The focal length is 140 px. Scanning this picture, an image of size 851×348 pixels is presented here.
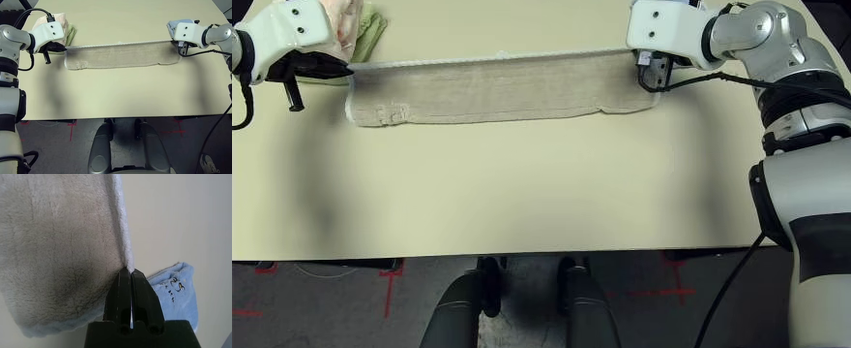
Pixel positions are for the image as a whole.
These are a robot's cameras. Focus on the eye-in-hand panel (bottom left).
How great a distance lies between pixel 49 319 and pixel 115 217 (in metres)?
0.111

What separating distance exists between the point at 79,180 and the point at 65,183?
0.041 ft

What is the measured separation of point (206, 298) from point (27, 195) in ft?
1.442

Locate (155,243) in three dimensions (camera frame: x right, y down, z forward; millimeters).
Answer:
(63, -27, 219)

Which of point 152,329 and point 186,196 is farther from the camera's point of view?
point 186,196

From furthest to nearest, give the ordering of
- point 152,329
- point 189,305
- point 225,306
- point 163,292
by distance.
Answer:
point 225,306 → point 189,305 → point 163,292 → point 152,329

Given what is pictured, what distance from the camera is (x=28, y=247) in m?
0.107

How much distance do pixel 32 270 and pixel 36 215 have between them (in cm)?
4.2

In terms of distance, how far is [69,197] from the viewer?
11.7 cm

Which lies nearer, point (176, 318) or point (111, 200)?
point (111, 200)

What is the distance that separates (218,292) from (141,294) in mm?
468

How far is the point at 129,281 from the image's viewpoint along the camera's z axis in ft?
0.373

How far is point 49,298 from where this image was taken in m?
0.120

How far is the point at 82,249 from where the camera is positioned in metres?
0.129

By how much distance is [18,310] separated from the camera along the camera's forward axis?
0.367 feet

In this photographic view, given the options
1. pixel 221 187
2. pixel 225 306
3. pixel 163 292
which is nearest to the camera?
pixel 163 292

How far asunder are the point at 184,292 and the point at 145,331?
0.161 metres

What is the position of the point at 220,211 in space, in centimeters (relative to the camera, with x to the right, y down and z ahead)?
(28.3, -13.4, 38.0)

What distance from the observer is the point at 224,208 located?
0.401m

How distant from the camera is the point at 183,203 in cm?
25.9

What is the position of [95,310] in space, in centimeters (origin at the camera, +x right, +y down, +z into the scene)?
(-1.9, 4.9, 14.1)

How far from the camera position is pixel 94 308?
0.141 meters

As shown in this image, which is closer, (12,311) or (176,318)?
(12,311)
